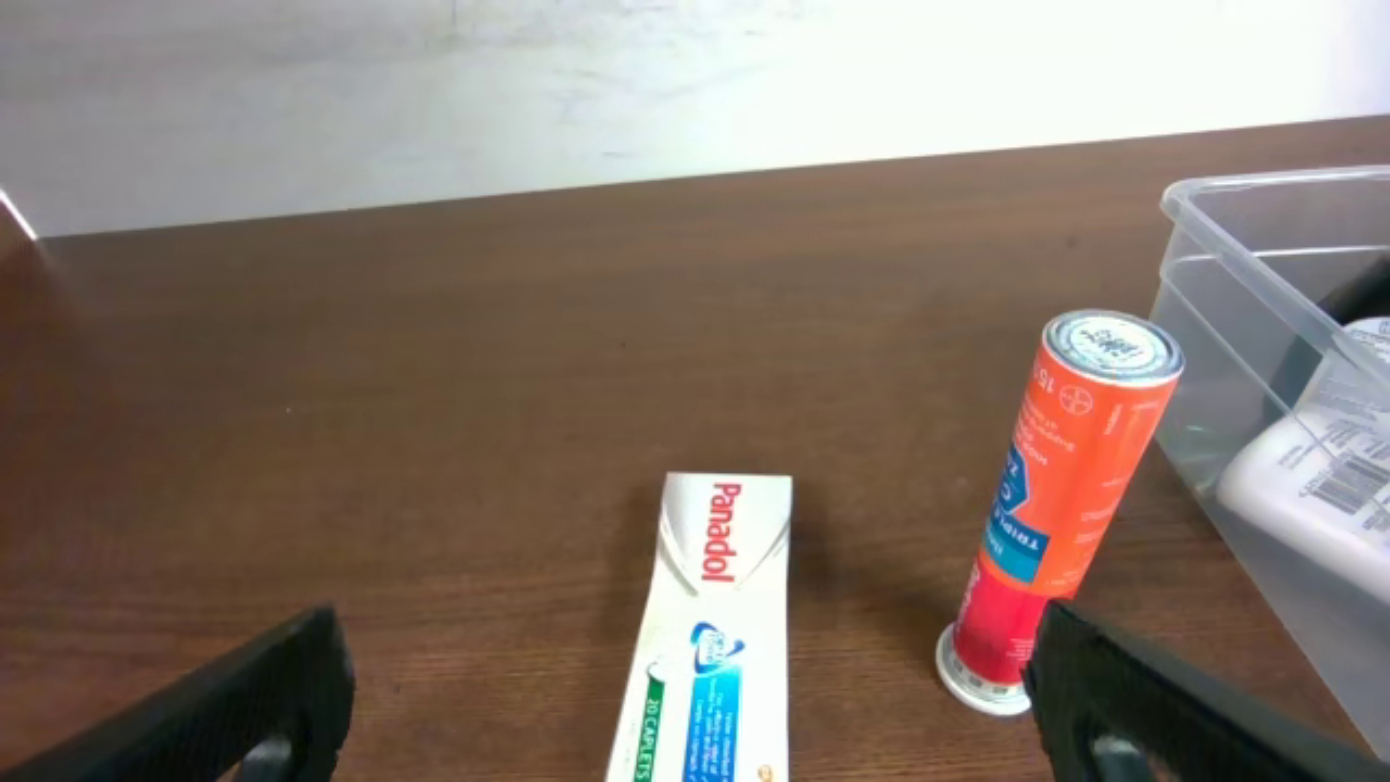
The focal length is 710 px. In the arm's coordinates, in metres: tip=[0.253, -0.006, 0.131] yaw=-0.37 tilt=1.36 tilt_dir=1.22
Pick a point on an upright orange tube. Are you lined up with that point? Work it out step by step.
Upright orange tube: pixel (1067, 500)
Where the gripper would land if lowered vertically: below the image
Offset right in the image ≈ 0.085 m
Offset up in the image ≈ 0.061 m
Image right, in the arm's axes = (cos(yaw), sin(yaw)) = (cos(-0.37), sin(-0.37)) = (0.932, -0.362)
Image up, in the arm's axes = (-sin(yaw), cos(yaw)) = (0.362, 0.932)
Move = offset right * image right + offset up * image up = 0.085 * (0.932, -0.362) + 0.061 * (0.362, 0.932) = (0.101, 0.026) m
Goal = tip + move = (0.253, -0.006) + (0.101, 0.026) = (0.354, 0.020) m
Distance to move = sqrt(0.101^2 + 0.026^2) = 0.104 m
Lined up (within 0.02 m)? 0.104 >= 0.02, so no
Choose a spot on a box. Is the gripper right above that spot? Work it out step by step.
Box: pixel (706, 650)
Where the gripper would land if lowered vertically: below the image
Offset right in the image ≈ -0.006 m
Offset up in the image ≈ 0.070 m
Image right, in the arm's axes = (cos(yaw), sin(yaw)) = (cos(-0.37), sin(-0.37)) = (0.932, -0.362)
Image up, in the arm's axes = (-sin(yaw), cos(yaw)) = (0.362, 0.932)
Move = offset right * image right + offset up * image up = -0.006 * (0.932, -0.362) + 0.070 * (0.362, 0.932) = (0.020, 0.067) m
Goal = tip + move = (0.253, -0.006) + (0.020, 0.067) = (0.273, 0.061) m
Distance to move = sqrt(0.020^2 + 0.067^2) = 0.070 m
Lined up (within 0.02 m)? 0.070 >= 0.02, so no
